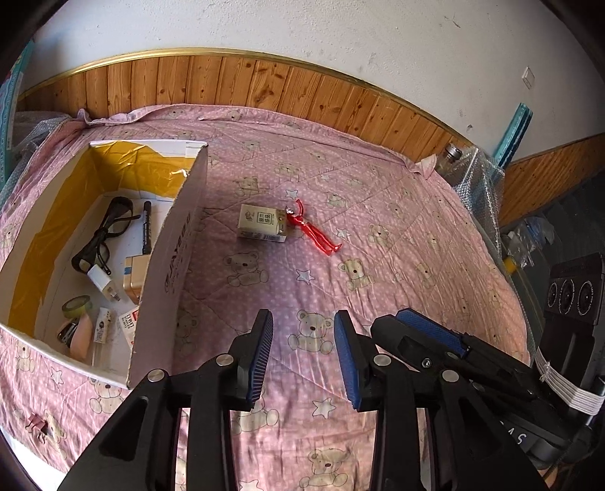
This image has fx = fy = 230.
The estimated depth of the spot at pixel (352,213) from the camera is 471 mm.
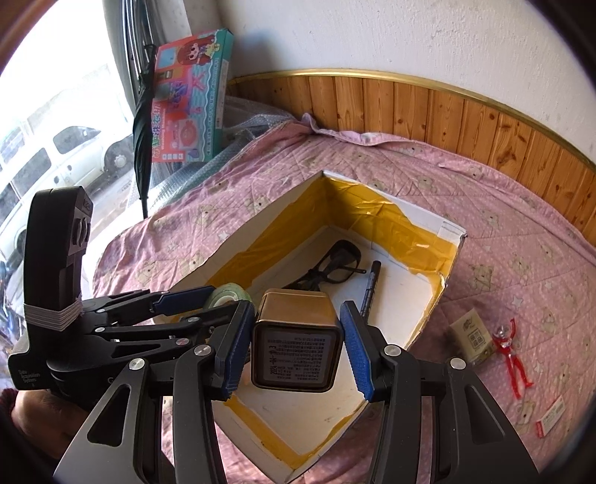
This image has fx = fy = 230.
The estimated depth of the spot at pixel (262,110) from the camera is 663 mm.
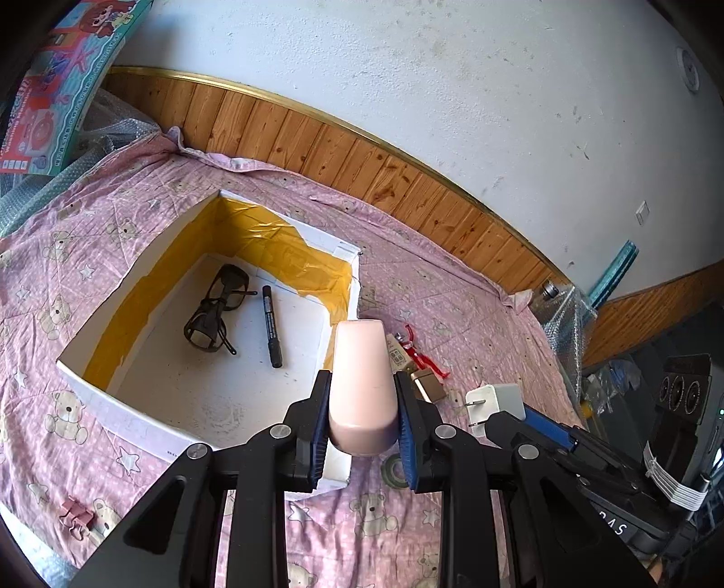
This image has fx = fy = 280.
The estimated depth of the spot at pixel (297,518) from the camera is 213 mm.
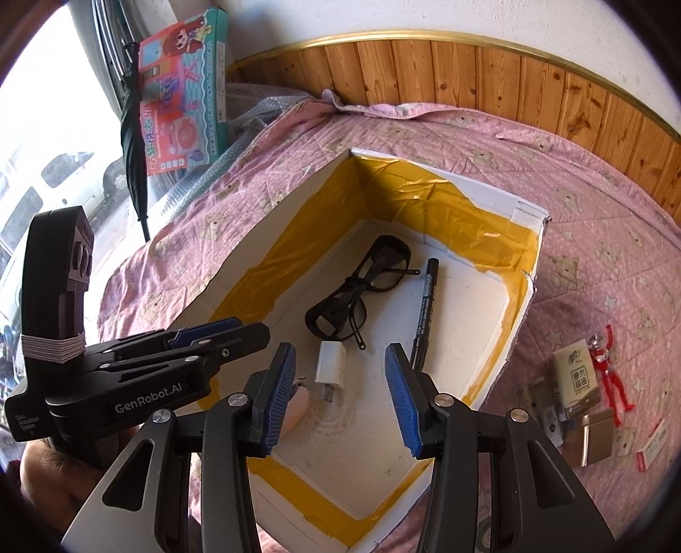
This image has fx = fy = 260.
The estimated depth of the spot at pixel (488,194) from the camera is 201 mm.
